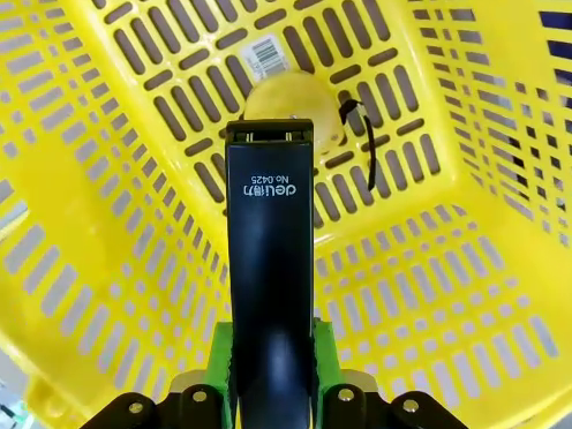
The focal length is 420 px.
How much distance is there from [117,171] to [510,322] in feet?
0.78

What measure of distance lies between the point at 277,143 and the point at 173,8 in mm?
179

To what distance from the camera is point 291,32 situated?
0.818ft

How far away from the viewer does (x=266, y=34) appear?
248 millimetres

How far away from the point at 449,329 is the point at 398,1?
0.662 ft

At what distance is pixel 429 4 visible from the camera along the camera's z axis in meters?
0.21

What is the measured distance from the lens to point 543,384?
169 millimetres

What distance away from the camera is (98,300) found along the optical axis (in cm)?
17.5

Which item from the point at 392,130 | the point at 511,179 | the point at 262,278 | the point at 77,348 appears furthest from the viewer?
the point at 392,130

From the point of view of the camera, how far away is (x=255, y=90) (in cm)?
24.6

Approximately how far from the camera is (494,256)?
239mm

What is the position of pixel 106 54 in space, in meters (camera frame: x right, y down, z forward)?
(-0.116, -0.105, 0.243)

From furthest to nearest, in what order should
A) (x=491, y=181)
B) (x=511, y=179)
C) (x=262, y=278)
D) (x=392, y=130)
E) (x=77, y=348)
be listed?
1. (x=392, y=130)
2. (x=491, y=181)
3. (x=511, y=179)
4. (x=77, y=348)
5. (x=262, y=278)

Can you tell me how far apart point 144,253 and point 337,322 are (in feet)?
0.41

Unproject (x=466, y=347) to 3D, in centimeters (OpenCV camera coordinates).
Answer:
(9.9, 7.2, 20.6)

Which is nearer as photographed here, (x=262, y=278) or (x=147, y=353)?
(x=262, y=278)

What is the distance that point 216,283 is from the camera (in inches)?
11.29

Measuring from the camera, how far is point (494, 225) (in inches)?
9.97

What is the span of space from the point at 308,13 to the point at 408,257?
0.565 ft

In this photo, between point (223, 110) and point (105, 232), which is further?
point (223, 110)

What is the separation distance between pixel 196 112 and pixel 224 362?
0.636ft

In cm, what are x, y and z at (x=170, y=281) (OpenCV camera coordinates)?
(-6.7, 3.9, 23.5)

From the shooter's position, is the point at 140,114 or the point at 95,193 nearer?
the point at 95,193
